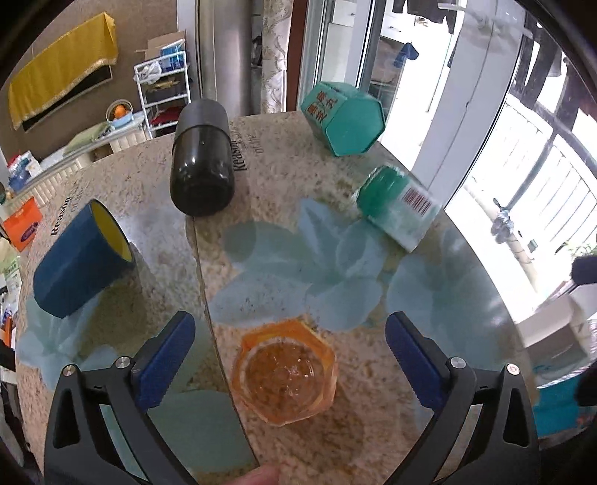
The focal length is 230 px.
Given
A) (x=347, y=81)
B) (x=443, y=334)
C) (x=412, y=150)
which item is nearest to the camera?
(x=443, y=334)

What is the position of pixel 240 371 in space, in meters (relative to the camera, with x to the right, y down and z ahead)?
(-0.040, 0.091, 0.149)

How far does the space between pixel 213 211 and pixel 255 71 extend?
1509 mm

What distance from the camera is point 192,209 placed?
0.207 m

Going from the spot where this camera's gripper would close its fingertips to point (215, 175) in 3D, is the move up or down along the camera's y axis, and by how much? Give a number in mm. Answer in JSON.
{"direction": "up", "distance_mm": 100}

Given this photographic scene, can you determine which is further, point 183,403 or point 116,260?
point 116,260

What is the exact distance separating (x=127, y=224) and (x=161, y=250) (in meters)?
0.072

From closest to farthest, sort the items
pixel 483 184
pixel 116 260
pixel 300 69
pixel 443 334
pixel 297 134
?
1. pixel 116 260
2. pixel 443 334
3. pixel 297 134
4. pixel 300 69
5. pixel 483 184

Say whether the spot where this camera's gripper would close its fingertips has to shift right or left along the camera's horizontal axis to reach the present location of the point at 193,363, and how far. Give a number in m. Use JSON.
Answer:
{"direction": "left", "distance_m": 0.078}

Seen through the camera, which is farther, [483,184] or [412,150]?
[412,150]

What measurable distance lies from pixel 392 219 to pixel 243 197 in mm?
163

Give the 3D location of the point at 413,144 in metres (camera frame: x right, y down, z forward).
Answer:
(1.217, -1.046, 1.926)

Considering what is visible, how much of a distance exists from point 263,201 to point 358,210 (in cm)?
10.9

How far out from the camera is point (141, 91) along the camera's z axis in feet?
2.988

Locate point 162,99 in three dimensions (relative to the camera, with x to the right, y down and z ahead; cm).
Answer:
(-80.2, -90.3, 100.7)

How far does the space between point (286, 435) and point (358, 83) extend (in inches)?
42.54

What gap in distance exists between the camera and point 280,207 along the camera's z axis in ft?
0.815

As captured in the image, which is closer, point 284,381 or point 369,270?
point 284,381

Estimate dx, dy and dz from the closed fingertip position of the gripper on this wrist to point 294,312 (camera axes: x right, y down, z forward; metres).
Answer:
(0.000, 0.018, 0.052)

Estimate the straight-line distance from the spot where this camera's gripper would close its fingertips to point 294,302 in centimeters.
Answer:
5.8

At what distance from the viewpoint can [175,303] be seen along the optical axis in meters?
0.177

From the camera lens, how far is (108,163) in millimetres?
296

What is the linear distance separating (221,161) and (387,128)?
1.831 meters

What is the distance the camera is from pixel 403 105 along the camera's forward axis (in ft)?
4.661

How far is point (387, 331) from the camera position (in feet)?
0.356

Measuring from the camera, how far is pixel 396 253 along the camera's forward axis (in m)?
0.225

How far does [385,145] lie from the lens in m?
1.753
